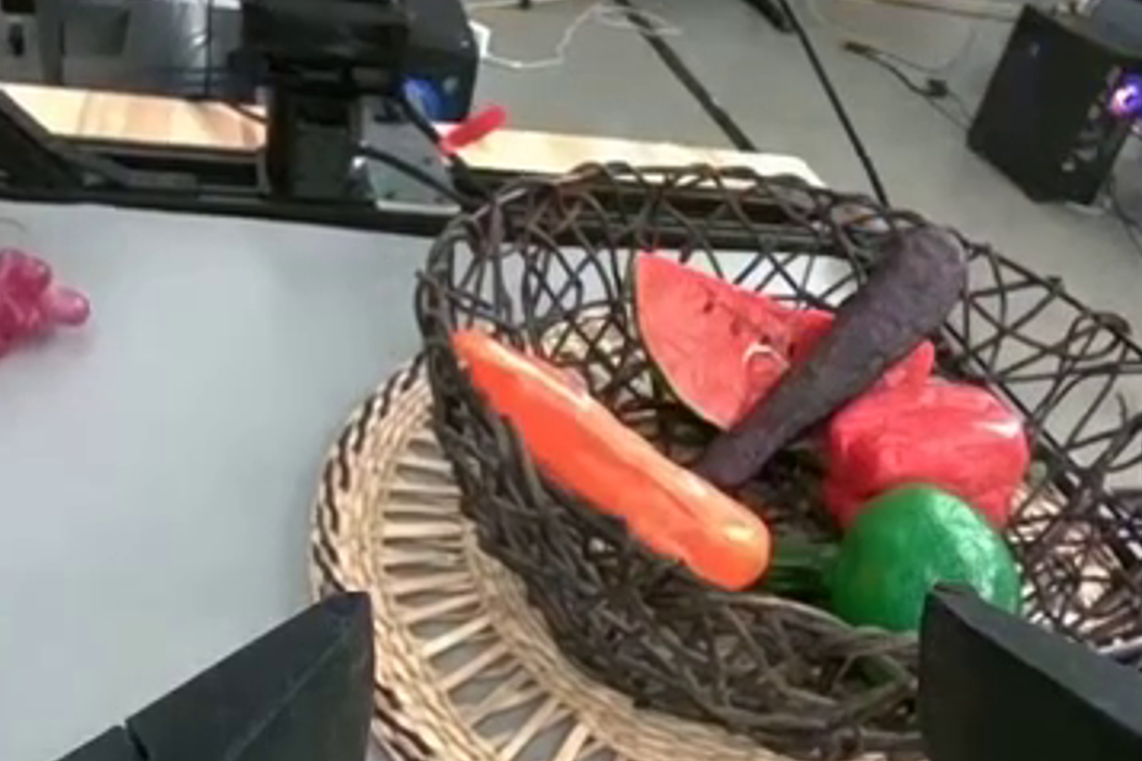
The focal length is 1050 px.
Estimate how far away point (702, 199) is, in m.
0.693
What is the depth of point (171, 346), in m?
0.488
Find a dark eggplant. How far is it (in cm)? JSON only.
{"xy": [900, 305], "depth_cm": 43.7}
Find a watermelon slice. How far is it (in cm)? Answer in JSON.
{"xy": [727, 337], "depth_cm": 46.8}
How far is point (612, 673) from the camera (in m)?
0.355
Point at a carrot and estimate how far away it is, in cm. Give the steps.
Pixel: (593, 455)
Edge pixels: (459, 355), (759, 574)
Span in the image = sqrt((759 - 459)^2 + (574 - 355)^2) = 371 px
True span ≈ 12.8 cm
Distance = focal length * true span / span in the image = 1050 * 12.8 / 371 = 36.2 cm
